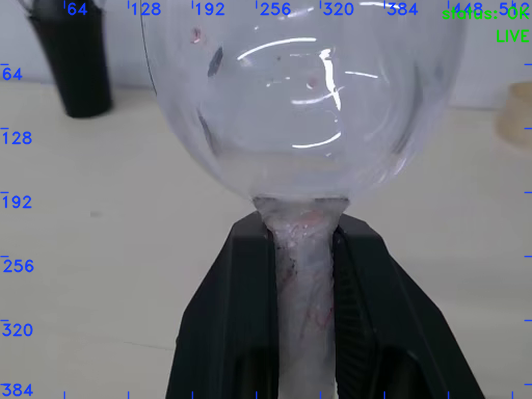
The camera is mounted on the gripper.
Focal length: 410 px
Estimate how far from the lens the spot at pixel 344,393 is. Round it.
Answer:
0.07 meters
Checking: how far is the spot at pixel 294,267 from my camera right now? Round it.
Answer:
0.08 meters
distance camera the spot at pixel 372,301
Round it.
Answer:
0.07 meters
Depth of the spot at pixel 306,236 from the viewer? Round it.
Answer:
0.08 meters
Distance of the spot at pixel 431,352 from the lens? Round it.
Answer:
0.06 meters
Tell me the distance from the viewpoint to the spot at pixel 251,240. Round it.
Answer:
0.08 meters
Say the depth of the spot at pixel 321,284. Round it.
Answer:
0.08 meters
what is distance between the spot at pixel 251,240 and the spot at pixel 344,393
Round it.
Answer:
0.03 meters
